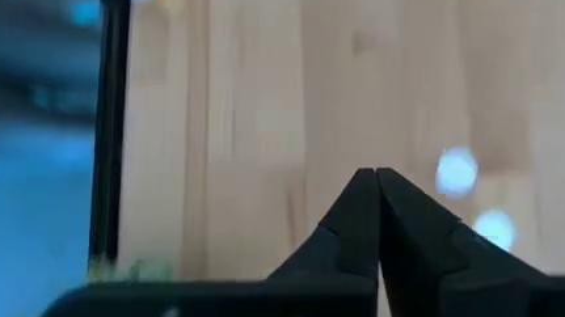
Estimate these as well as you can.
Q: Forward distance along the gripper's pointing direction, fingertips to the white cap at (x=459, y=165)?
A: about 8.2 inches
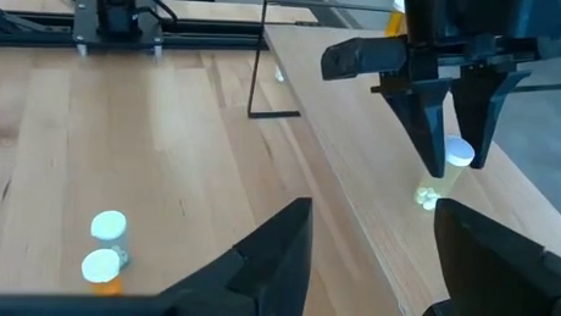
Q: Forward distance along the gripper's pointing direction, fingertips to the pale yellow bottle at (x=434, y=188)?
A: about 7.6 inches
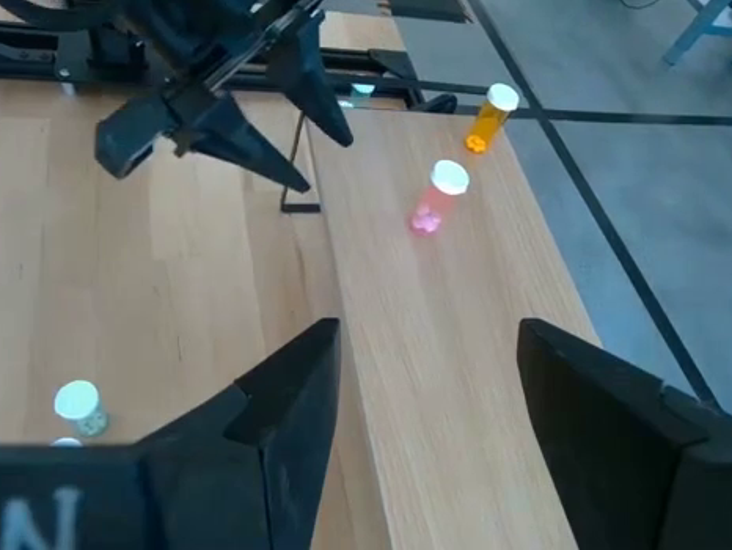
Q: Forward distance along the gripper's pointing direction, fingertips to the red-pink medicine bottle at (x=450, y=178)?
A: about 10.3 inches
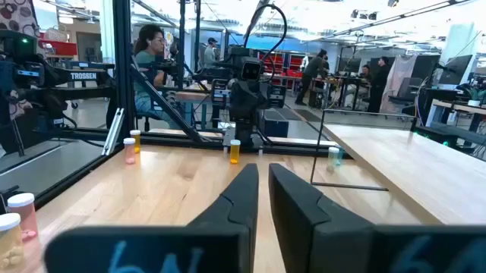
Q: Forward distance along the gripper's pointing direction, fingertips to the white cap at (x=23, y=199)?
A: about 7.1 inches
